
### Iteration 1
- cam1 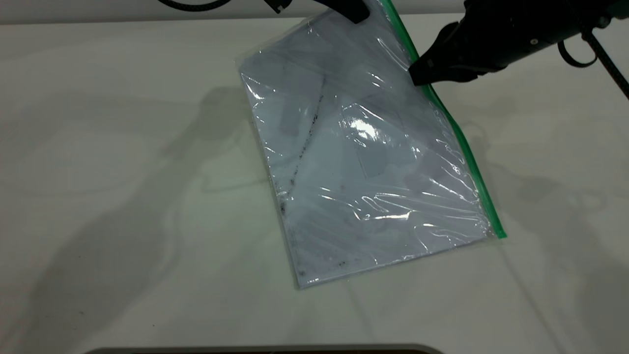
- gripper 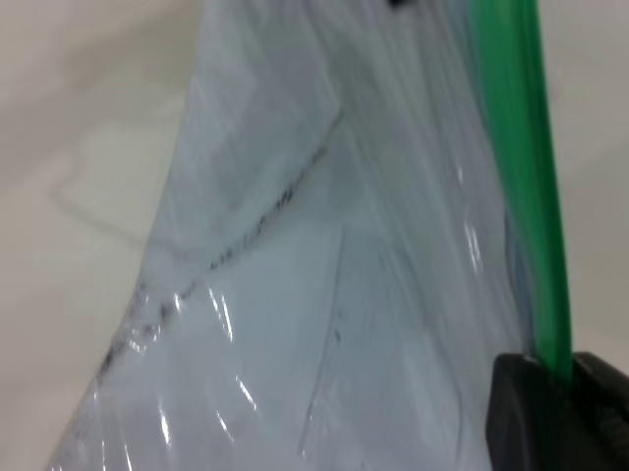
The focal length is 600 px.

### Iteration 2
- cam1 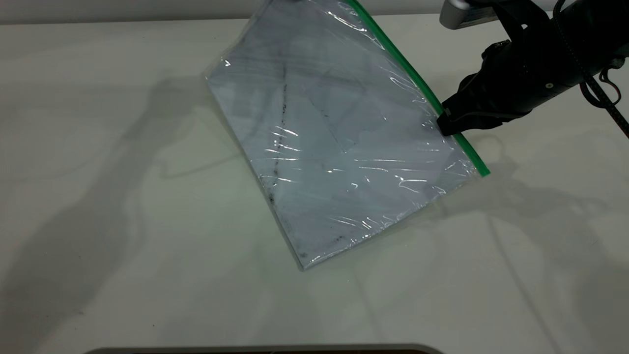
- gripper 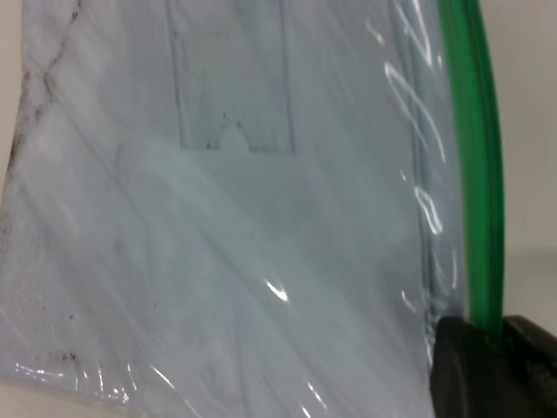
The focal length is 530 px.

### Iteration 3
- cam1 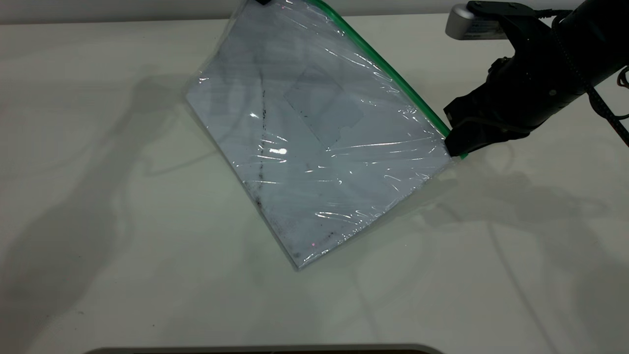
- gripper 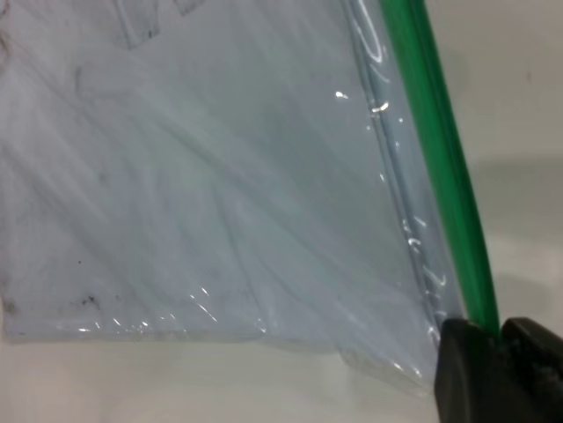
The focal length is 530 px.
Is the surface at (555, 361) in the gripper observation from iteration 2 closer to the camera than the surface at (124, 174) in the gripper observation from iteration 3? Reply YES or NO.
YES
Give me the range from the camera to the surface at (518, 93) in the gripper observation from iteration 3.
about 7.3 in
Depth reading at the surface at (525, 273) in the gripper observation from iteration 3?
about 7.3 in
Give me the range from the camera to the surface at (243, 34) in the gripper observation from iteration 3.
about 8.5 in
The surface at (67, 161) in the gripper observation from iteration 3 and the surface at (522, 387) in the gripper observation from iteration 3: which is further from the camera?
the surface at (67, 161) in the gripper observation from iteration 3
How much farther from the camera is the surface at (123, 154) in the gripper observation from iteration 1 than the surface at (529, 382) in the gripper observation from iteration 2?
8.2 in
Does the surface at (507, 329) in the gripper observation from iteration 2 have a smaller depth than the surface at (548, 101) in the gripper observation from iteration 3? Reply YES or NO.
YES
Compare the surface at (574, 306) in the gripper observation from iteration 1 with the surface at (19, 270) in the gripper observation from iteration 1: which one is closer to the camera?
the surface at (574, 306) in the gripper observation from iteration 1
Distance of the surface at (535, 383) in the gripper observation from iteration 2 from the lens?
about 3.9 in
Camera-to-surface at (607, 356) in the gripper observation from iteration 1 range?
about 9.1 in
